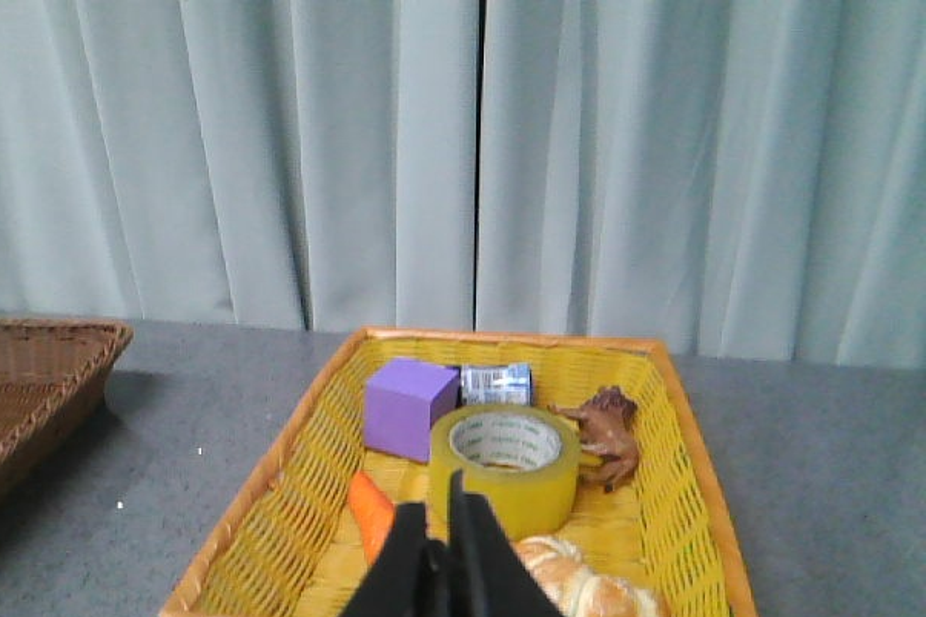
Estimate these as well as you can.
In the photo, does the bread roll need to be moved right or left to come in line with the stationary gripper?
left
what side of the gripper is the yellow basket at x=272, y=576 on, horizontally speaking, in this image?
left
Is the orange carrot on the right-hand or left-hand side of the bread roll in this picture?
left
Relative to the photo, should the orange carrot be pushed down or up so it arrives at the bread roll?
down
